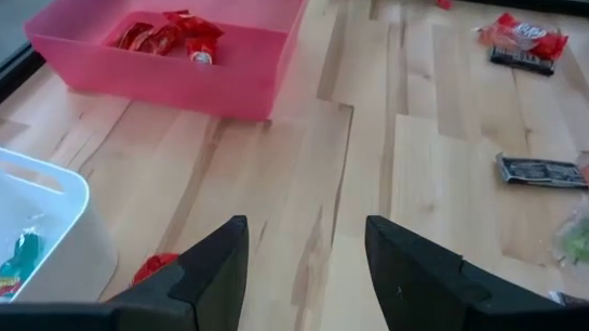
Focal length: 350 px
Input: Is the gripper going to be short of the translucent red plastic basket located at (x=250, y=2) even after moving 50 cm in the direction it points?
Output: No.
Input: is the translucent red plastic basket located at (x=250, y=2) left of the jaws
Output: Yes.
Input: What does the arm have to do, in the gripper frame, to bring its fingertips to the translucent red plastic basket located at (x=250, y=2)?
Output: 4.4 cm left; 10.1 cm up; 38.2 cm forward.
